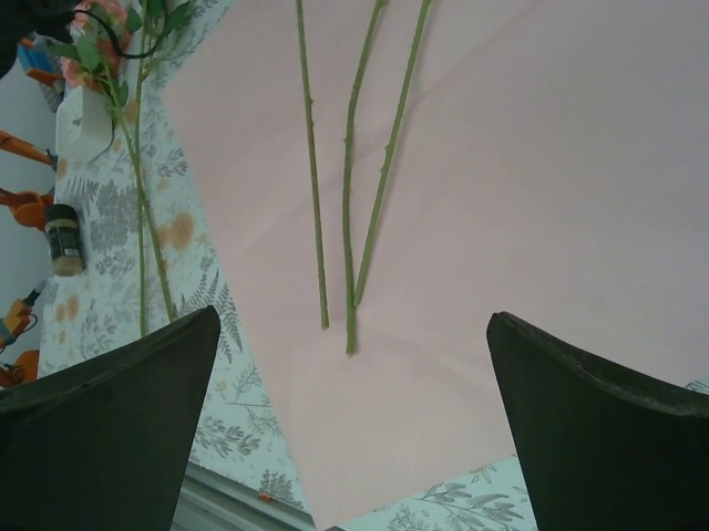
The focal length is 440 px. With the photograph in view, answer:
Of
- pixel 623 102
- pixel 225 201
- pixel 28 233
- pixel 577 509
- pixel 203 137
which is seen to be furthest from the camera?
pixel 28 233

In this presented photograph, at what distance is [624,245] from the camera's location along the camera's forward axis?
0.260m

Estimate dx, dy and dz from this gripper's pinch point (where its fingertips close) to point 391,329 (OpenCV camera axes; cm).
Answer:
(2.9, 3.2, 19.5)

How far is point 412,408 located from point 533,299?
12.1 centimetres

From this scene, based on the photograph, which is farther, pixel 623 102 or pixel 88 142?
pixel 88 142

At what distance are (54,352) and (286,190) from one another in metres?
0.522

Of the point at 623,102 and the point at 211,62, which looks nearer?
the point at 623,102

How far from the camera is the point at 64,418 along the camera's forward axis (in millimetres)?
72

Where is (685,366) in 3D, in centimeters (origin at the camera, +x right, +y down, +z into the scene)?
(18.2, 5.7, 23.9)

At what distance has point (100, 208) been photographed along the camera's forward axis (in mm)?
630

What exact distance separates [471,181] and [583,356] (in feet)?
0.765

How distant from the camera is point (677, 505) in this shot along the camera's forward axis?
6.5 centimetres

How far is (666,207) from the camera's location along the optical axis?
0.819ft

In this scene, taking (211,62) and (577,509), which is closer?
(577,509)

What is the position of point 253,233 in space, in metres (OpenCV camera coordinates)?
(-0.105, -0.030, 0.441)

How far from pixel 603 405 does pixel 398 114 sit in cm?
31.1

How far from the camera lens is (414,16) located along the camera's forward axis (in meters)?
0.355

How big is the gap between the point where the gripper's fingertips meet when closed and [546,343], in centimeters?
6.4

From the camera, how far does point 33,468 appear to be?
0.066m

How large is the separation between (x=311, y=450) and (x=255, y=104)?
0.346 m

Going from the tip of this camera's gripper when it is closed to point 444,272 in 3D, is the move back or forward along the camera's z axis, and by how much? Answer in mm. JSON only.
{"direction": "forward", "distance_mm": 174}

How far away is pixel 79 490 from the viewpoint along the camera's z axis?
0.250 feet

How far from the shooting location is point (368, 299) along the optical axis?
1.177 ft

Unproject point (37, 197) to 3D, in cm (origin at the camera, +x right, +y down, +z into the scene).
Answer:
(-56.2, -11.7, 75.9)

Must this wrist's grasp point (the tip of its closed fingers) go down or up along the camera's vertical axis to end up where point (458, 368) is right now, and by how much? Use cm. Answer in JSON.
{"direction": "down", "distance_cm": 5.6}

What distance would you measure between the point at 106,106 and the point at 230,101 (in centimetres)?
26.9

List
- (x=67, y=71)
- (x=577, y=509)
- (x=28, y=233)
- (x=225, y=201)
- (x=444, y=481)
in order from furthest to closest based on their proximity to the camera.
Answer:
(x=28, y=233), (x=67, y=71), (x=225, y=201), (x=444, y=481), (x=577, y=509)
